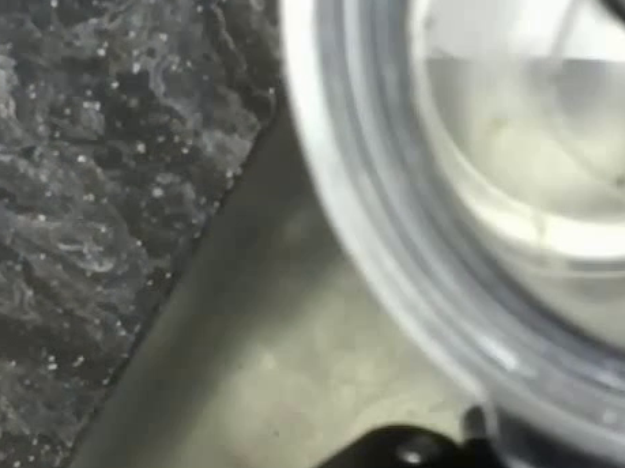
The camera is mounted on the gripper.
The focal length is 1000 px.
**Question:** For this image, is the camera closer to pixel 46,76 or not, when compared with pixel 353,314?
**Answer:** yes

**Question:** What's the camera depth reading for pixel 104,106?
**Answer:** 25cm

**Question:** need distance pixel 353,314 to pixel 537,426
**Answer:** 30cm

